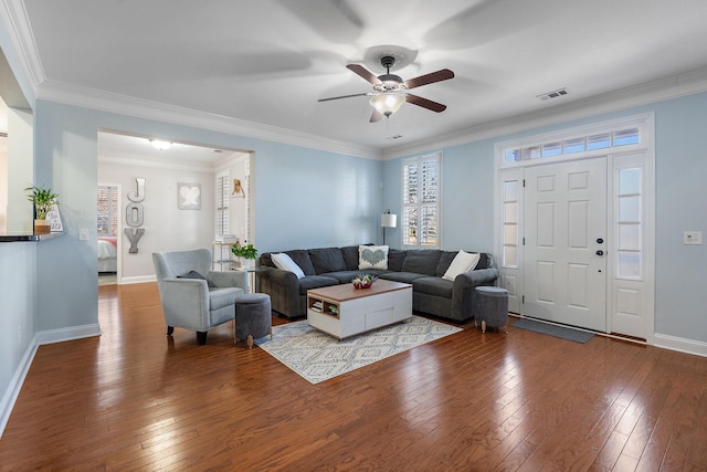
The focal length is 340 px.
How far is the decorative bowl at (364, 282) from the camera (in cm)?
414.1
